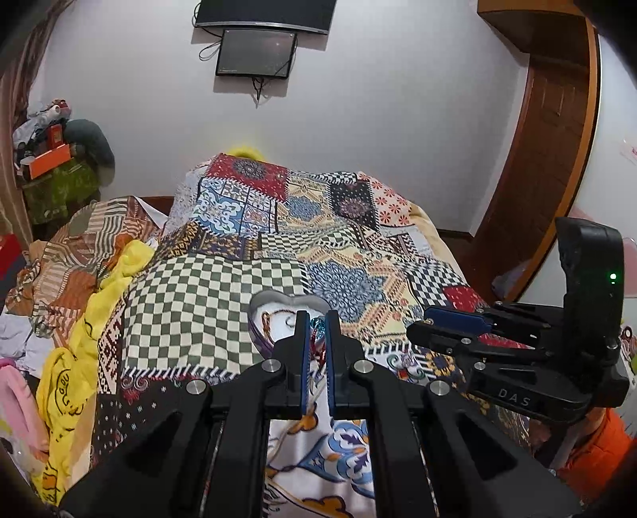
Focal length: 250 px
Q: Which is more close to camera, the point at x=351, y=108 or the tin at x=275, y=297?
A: tin at x=275, y=297
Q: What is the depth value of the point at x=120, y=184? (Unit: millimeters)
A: 1169
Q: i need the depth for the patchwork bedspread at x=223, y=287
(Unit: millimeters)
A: 312
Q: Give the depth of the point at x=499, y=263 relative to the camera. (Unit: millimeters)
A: 1648
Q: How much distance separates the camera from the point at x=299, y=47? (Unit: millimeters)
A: 980
